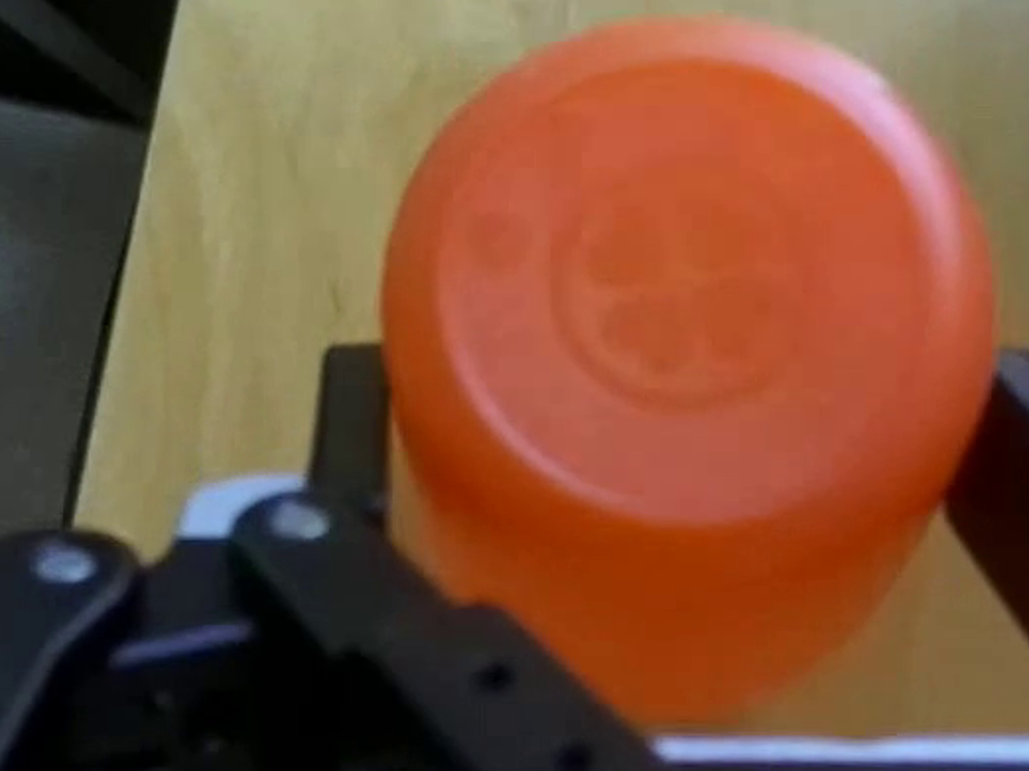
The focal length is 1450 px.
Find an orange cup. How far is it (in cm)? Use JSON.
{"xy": [694, 310], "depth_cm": 13.1}
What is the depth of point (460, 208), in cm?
13.5
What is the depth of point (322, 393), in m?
0.15
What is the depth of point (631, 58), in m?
0.14
